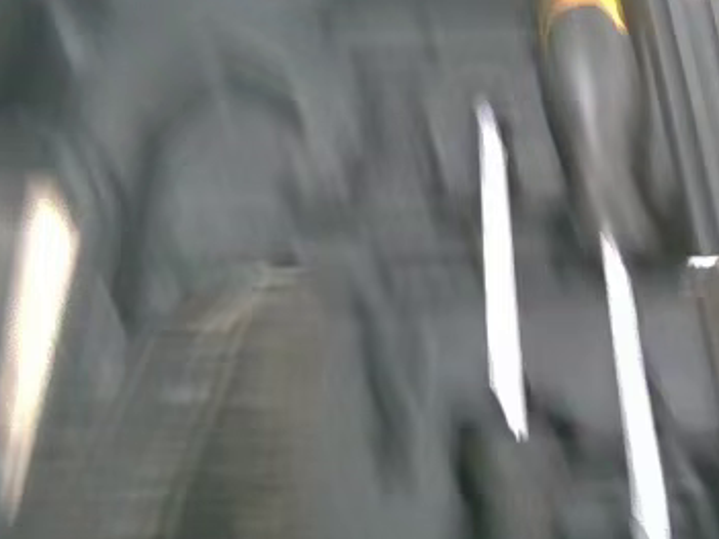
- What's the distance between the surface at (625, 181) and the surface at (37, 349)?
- 14.5 centimeters
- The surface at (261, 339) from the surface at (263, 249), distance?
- 12.3 centimeters
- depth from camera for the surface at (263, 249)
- 19.8 centimeters
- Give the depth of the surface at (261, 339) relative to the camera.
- 7.6 centimeters
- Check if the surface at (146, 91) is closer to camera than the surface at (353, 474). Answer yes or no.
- No
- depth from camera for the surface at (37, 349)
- 19.8 centimeters
